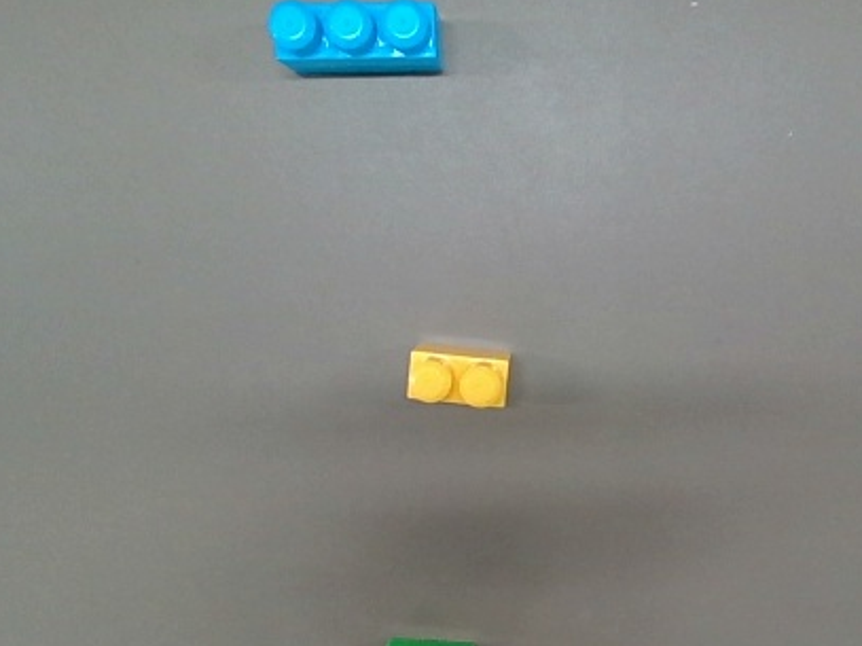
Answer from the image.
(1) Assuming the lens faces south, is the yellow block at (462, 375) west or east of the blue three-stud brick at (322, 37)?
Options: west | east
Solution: west
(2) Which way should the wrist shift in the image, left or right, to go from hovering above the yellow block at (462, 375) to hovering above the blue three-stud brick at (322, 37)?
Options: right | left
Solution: left
